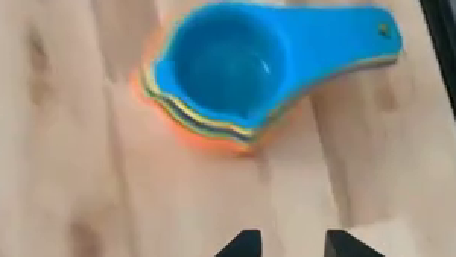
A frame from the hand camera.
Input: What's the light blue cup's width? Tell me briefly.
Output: roughly 2.3 inches
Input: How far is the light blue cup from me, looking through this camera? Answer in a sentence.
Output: Its depth is about 10.2 inches.
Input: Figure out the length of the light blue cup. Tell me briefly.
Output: 4.3 inches, roughly.
